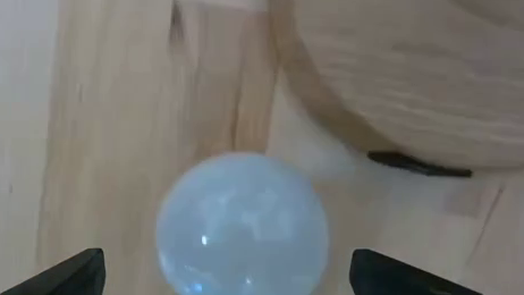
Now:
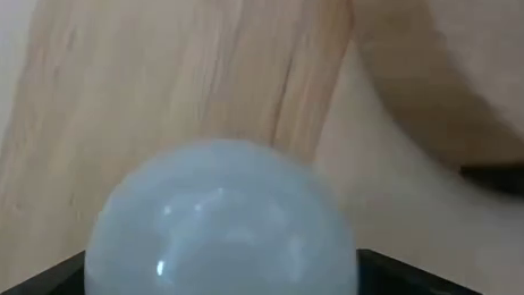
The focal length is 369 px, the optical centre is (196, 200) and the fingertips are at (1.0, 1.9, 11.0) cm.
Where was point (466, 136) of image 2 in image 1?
[358, 134]
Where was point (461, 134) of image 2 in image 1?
[354, 132]
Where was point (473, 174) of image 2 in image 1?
[375, 156]
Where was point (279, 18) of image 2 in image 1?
[226, 60]
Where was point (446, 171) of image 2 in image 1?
[359, 154]
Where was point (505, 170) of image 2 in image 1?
[388, 154]
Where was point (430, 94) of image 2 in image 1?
[329, 108]
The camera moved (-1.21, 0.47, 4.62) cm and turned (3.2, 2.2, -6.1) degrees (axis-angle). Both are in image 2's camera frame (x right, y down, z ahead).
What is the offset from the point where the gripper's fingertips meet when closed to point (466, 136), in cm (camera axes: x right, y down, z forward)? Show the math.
Match in image 1: (358, 134)
Lens distortion: small
Without the rotation = (358, 134) rotated by (-3.2, -2.2, 6.1) degrees = (345, 172)
Parallax in x = 345 - 466 = -121 px
Pixels from centre = 345 - 196 = 149 px
Depth = (focal length · move right - pixels from centre · move ahead) / parallax = (369 · (-1.21) - 149 · 4.62) / (-121) = (-446.49 - 688.38) / (-121) = -1134.87 / (-121) = 9.4 cm
Right of the camera ≈ 7.0 cm
Down from the camera ≈ -1.6 cm
From the fingertips = (right, down, depth) - fingertips = (7.0, -1.6, 9.4) - (1.0, 1.9, 11.0) = (6.0, -3.5, -1.6) cm
If I closed now, would that point be between the fingertips? no
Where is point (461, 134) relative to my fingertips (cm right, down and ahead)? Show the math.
Match in image 1: (354, 132)
Lens distortion: small
Without the rotation = (354, 132) rotated by (-3.2, -2.2, 6.1) degrees = (341, 170)
Parallax in x = 341 - 461 = -120 px
Pixels from centre = 341 - 196 = 145 px
Depth = (focal length · move right - pixels from centre · move ahead) / parallax = (369 · (-1.21) - 145 · 4.62) / (-120) = (-446.49 - 669.9) / (-120) = -1116.39 / (-120) = 9.3 cm
Right of the camera = (x - centre x) · depth / focal length = (461 - 196) · 9.3 / 369 = 6.7 cm
Down from the camera = (y - centre y) · depth / focal length = (134 - 200) · 9.3 / 369 = -1.7 cm
From the fingertips = (right, down, depth) - fingertips = (6.7, -1.7, 9.3) - (1.0, 1.9, 11.0) = (5.7, -3.6, -1.7) cm
If I closed now, would that point be between the fingertips? no
